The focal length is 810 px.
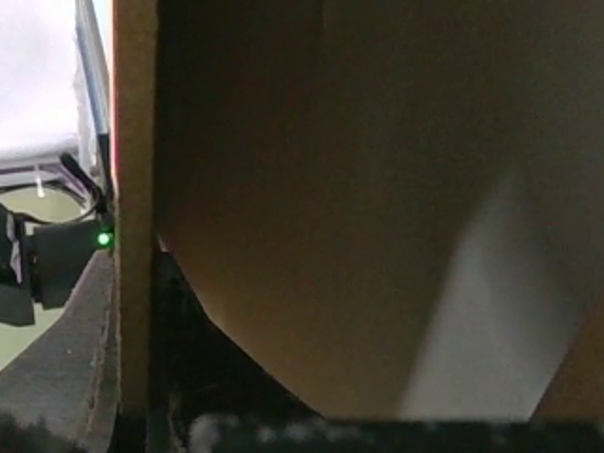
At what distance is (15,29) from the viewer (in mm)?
777

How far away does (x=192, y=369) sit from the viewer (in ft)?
0.29

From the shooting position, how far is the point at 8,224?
21.81 inches

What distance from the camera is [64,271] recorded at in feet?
1.84

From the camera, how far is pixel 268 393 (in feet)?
0.28

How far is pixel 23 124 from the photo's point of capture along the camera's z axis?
0.89m

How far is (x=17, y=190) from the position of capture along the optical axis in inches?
36.10
